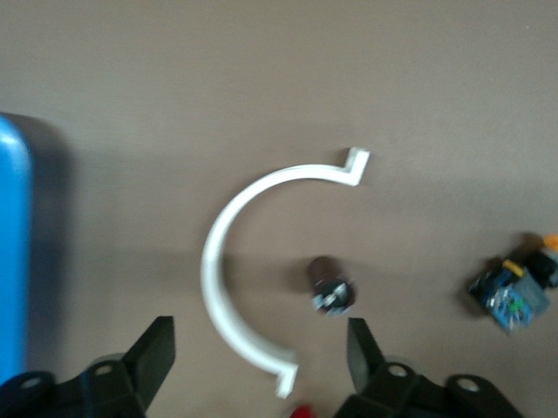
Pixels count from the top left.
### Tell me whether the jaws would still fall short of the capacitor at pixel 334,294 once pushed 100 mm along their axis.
No

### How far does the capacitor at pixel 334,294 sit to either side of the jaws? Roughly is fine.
Right by 45 mm

